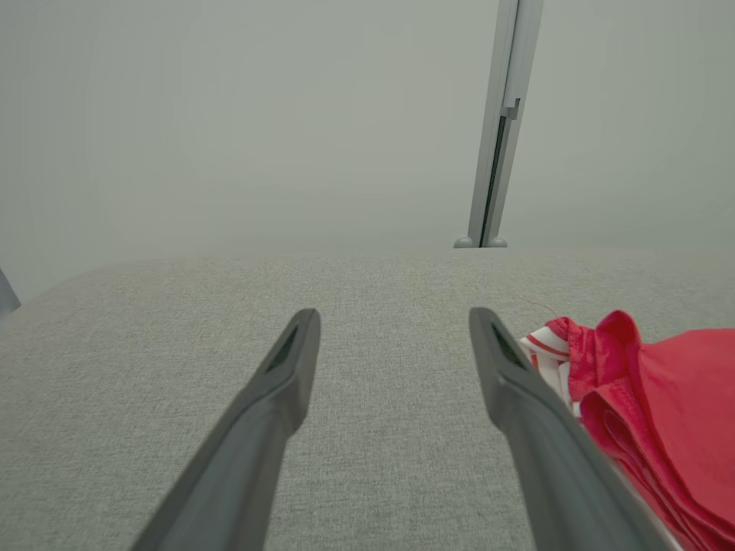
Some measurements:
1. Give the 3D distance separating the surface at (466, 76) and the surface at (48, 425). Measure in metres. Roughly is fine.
0.68 m
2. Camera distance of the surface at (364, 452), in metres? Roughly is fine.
0.19 m
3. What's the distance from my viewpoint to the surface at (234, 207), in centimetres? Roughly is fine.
74 cm
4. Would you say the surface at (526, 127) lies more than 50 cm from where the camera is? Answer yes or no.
yes
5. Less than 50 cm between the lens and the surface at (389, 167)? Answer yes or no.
no
